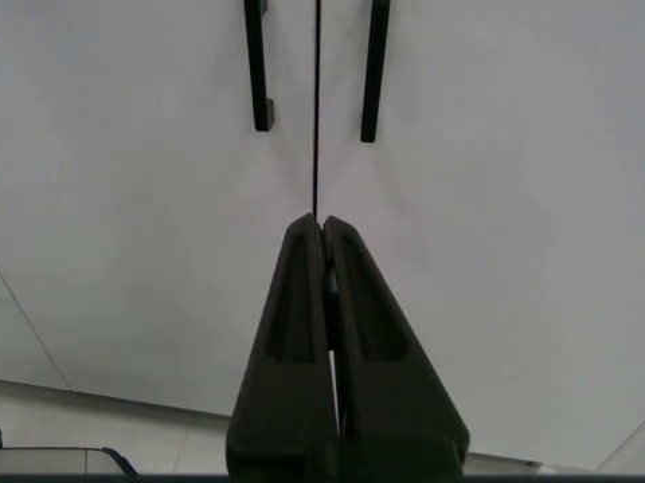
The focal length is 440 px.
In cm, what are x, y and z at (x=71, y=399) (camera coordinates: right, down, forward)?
(-44.2, 27.9, 72.9)

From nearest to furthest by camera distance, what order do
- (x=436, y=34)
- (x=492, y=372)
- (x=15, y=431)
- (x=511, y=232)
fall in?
(x=436, y=34)
(x=511, y=232)
(x=492, y=372)
(x=15, y=431)

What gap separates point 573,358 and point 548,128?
0.842ft

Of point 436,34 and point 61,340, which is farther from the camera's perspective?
point 61,340

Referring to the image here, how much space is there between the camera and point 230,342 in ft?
1.656

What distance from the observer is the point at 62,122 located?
34.7cm

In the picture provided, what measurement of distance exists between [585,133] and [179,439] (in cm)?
68.8

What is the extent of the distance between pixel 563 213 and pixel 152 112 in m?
0.326

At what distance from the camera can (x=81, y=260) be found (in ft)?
1.484

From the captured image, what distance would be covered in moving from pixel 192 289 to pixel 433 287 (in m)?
0.245

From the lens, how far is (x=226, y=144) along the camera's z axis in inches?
13.41

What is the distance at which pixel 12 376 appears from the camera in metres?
0.645

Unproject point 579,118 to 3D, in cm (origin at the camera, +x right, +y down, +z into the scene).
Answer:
(16.8, -8.0, 29.4)

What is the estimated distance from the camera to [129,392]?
24.34 inches

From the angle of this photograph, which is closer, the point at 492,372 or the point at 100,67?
the point at 100,67

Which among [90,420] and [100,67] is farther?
[90,420]

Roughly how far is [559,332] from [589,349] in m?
0.039

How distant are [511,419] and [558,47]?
418 millimetres

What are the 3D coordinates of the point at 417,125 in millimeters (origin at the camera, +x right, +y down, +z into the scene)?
(66, -81, 308)

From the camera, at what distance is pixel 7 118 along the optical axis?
351mm

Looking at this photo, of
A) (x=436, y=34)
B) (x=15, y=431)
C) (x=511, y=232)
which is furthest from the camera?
(x=15, y=431)

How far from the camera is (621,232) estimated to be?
0.345 metres

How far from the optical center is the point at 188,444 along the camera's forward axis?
2.234 feet
